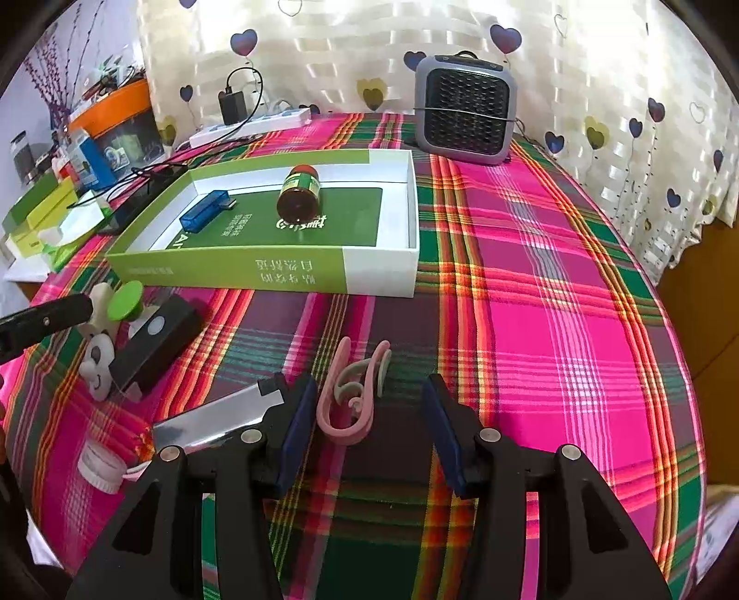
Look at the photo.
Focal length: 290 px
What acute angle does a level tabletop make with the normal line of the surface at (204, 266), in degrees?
2
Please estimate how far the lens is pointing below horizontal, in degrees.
49
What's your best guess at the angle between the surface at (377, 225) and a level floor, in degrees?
0
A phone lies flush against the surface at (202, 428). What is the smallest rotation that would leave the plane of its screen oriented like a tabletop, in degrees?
1
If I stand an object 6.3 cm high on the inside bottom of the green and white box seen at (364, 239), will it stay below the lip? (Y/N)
N
